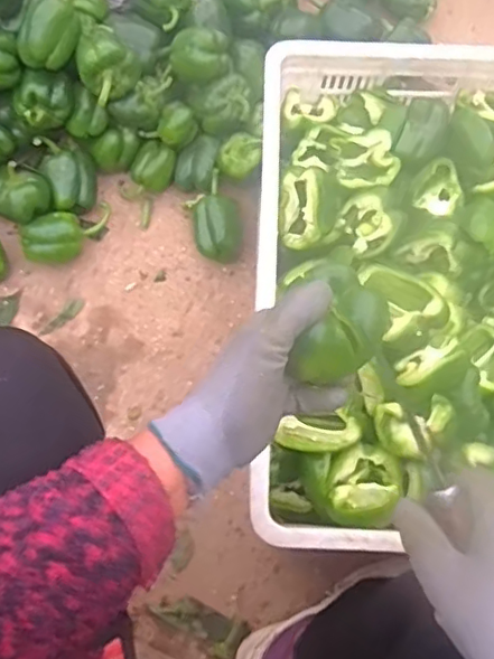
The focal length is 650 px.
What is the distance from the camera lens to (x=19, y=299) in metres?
0.912

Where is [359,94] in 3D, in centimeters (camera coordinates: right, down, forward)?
(13.0, -27.4, 75.1)

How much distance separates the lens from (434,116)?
716 millimetres

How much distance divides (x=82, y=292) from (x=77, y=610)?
0.603m

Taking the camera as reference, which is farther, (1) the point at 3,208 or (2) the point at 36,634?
(1) the point at 3,208

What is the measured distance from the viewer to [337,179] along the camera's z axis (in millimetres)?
701

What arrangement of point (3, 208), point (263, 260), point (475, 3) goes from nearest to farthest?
1. point (263, 260)
2. point (3, 208)
3. point (475, 3)

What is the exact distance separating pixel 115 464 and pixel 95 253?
59.2 centimetres

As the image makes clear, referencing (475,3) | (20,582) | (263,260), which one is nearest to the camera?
(20,582)

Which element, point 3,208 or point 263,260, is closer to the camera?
point 263,260

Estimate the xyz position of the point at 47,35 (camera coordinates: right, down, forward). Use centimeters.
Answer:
(-24.8, -36.7, 79.3)

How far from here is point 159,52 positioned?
3.016 ft

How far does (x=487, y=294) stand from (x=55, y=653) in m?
0.519

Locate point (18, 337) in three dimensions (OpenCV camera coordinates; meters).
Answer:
(-0.153, 0.005, 0.434)

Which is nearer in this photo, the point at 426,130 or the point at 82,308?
the point at 426,130

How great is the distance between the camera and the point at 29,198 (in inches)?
34.01

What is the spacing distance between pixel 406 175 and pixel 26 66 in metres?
0.493

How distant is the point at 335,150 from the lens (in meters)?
0.711

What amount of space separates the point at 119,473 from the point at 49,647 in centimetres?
9.7

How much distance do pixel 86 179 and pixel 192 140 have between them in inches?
6.29

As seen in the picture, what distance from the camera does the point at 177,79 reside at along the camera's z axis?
0.899 m

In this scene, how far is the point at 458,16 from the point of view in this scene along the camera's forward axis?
1.067 m

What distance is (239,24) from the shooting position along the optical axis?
0.929 metres
